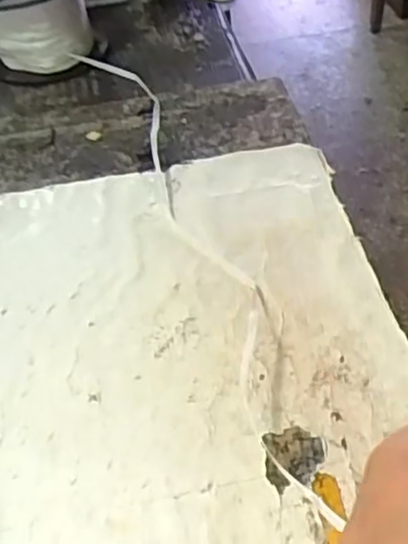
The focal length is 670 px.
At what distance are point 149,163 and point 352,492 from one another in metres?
0.250

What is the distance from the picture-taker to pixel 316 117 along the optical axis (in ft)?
6.292

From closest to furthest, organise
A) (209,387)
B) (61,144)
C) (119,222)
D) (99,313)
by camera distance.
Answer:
(209,387) < (99,313) < (119,222) < (61,144)

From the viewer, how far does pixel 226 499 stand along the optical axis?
26.0 cm

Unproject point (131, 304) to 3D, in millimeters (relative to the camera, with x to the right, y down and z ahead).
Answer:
(-36, 17, 344)

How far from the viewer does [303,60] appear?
220.4 centimetres

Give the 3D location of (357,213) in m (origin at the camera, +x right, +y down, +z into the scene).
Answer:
(0.362, -0.137, 1.571)

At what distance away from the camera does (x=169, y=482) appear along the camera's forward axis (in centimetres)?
26.9

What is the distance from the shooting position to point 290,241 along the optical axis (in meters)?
0.367

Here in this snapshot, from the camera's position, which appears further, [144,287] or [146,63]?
[146,63]

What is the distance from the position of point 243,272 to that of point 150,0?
375 millimetres

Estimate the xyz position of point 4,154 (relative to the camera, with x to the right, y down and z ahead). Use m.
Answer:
(-0.127, -0.074, 0.458)

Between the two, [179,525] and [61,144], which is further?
[61,144]

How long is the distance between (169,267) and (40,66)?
10.05 inches

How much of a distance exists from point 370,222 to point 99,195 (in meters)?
1.201

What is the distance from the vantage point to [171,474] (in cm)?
27.2

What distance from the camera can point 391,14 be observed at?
2.201m

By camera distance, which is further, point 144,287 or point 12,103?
point 12,103

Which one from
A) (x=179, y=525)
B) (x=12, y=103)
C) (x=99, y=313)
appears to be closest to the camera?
(x=179, y=525)

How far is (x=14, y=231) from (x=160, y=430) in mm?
168

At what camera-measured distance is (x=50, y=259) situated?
0.377m

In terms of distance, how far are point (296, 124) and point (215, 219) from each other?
104mm

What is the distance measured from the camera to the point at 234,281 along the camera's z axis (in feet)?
1.148
